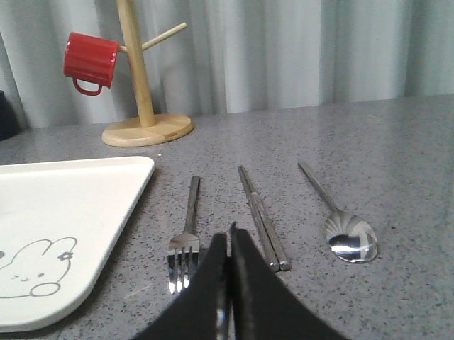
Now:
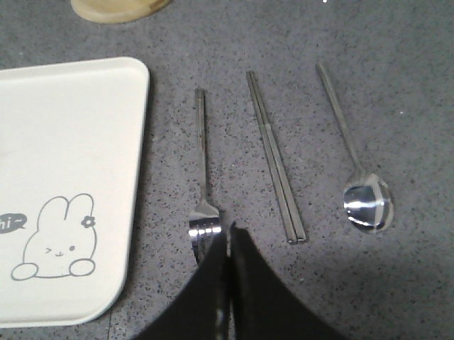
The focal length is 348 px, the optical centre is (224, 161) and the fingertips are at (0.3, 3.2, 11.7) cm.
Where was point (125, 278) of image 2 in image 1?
[87, 296]
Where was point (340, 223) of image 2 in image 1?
[324, 256]
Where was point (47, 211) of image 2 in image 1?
[27, 249]
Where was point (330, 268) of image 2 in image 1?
[315, 290]
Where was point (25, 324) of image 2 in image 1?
out of view
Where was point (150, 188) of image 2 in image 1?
[136, 234]
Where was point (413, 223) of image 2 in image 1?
[400, 255]
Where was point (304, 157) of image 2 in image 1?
[287, 213]
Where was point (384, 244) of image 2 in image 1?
[372, 270]
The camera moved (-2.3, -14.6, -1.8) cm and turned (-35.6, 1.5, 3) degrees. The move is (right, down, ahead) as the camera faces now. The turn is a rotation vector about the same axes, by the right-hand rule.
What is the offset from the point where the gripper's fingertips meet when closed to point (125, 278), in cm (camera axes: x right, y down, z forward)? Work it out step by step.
Same point in image 1: (87, 296)
Lens distortion: small
With the camera's turn undone = (87, 296) rotated by (35.6, -1.5, -3) degrees = (84, 79)
Shift in y = 79 − 278 = -199 px
Pixels from centre = 79 − 161 = -82 px
Depth = (focal length × move down − pixels from centre × move ahead) / shift = (348 × (-14.6) − (-82) × (-1.8)) / (-199) = (-5080.8 − 147.6) / (-199) = -5228.4 / (-199) = 26.3 cm
Right of the camera = (x − centre x) × depth / focal length = (125 − 224) × 26.3 / 348 = -7.5 cm
Down from the camera = (y − centre y) × depth / focal length = (278 − 161) × 26.3 / 348 = 8.8 cm
Offset = (right, down, depth) − fingertips = (-7.5, 8.8, 26.3) − (0.3, 3.2, 11.7) = (-7.8, 5.6, 14.6) cm
Would closing now pinch that exact spot? no
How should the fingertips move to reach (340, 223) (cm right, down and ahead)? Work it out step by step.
Same point in image 1: (324, 256)
Lens distortion: small
With the camera's turn undone = (324, 256) rotated by (35.6, -1.5, -3) degrees = (316, 27)
Shift in y = 27 − 223 = -196 px
Pixels from centre = 27 − 161 = -134 px
Depth = (focal length × move down − pixels from centre × move ahead) / shift = (348 × (-14.6) − (-134) × (-1.8)) / (-196) = (-5080.8 − 241.2) / (-196) = -5322 / (-196) = 27.2 cm
Right of the camera = (x − centre x) × depth / focal length = (340 − 224) × 27.2 / 348 = 9.1 cm
Down from the camera = (y − centre y) × depth / focal length = (223 − 161) × 27.2 / 348 = 4.8 cm
Offset = (right, down, depth) − fingertips = (9.1, 4.8, 27.2) − (0.3, 3.2, 11.7) = (8.8, 1.6, 15.5) cm
Would closing now pinch that exact spot? no
